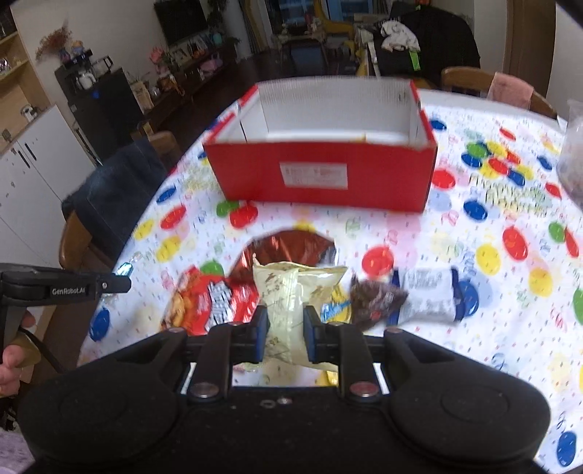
z offset the red box seen at (320, 179) from the cream packet seen at (282, 295):
172 mm
true distance the cream packet seen at (282, 295) to the surface at (73, 293):
156 mm
farther one between the surface at (224, 19) and the surface at (243, 104):
The surface at (224, 19)
farther from viewpoint the surface at (377, 134) vs the surface at (60, 211):
The surface at (60, 211)
more distant: the surface at (222, 148) or the surface at (322, 74):
The surface at (322, 74)
the surface at (73, 293) depth:
154 mm
